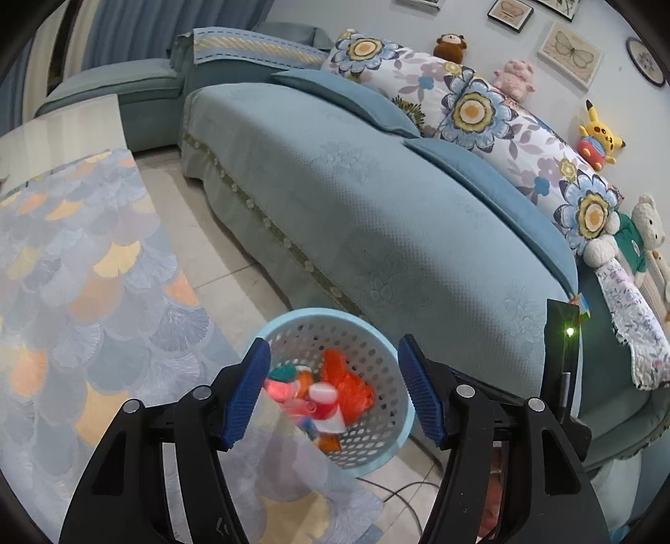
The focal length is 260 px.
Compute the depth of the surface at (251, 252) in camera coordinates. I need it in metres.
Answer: roughly 0.704 meters
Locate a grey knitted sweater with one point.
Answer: I don't see any grey knitted sweater in this image.
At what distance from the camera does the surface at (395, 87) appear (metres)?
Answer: roughly 0.777 meters
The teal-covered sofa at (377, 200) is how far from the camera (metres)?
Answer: roughly 0.422 meters
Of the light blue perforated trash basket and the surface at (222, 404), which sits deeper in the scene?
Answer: the light blue perforated trash basket
